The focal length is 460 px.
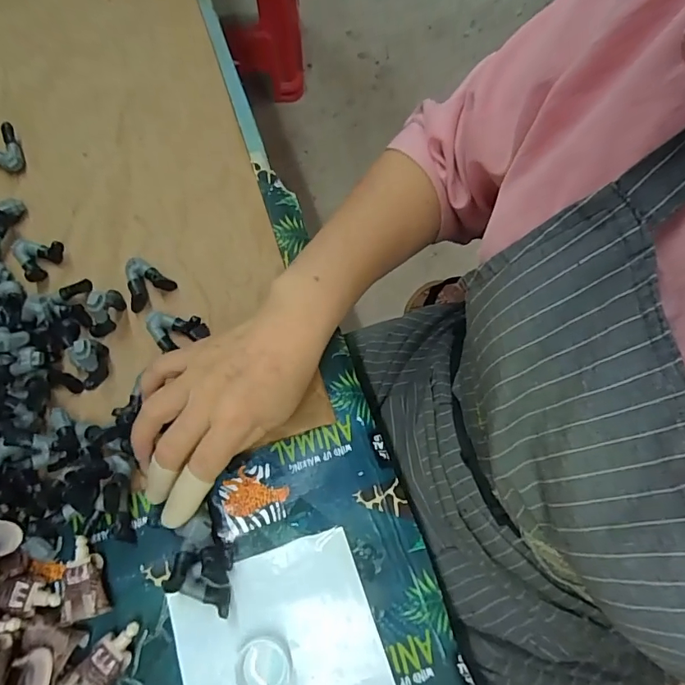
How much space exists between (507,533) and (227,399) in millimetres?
232

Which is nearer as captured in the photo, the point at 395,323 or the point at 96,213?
the point at 96,213

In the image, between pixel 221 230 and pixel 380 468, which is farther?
pixel 221 230

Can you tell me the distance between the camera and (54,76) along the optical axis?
0.414 meters

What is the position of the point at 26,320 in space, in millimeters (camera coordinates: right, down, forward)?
(-236, -17, 329)

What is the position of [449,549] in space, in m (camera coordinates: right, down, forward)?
(0.084, 0.165, 0.379)

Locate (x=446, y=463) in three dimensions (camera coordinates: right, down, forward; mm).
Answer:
(81, 95, 374)

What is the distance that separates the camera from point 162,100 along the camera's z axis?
1.379 feet

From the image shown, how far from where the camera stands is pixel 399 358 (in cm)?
47.2

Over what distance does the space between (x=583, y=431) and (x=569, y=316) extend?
0.054 m

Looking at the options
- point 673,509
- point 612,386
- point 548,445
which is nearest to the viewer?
point 673,509

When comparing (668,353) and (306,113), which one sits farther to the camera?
(306,113)

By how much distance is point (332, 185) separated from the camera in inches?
49.15

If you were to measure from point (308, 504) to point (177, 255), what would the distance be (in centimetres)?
21.9

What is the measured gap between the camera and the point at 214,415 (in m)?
0.278

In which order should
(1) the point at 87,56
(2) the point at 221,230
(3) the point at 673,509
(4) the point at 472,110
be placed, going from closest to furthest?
(3) the point at 673,509 → (4) the point at 472,110 → (2) the point at 221,230 → (1) the point at 87,56

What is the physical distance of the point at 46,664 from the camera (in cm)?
25.9

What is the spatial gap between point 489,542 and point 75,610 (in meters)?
0.288

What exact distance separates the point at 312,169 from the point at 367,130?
0.718 feet

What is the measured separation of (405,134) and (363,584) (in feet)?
1.060

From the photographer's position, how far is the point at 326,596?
11.69 inches

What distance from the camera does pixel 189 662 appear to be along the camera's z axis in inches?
11.08

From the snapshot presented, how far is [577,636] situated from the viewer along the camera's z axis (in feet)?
1.149
